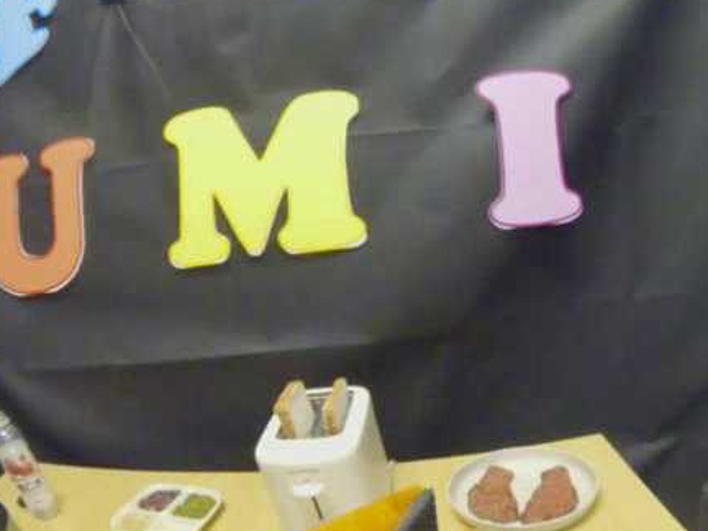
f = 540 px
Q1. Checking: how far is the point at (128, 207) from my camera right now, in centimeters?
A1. Roughly 90.9 cm.

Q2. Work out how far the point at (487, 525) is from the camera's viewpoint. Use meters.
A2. Roughly 0.523 m.

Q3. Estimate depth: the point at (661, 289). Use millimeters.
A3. Roughly 843 mm.

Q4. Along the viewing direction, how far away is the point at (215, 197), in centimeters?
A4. Roughly 91.2 cm.

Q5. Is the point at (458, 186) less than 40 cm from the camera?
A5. No.

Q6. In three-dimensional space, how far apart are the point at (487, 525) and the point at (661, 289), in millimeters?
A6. Roughly 611 mm.

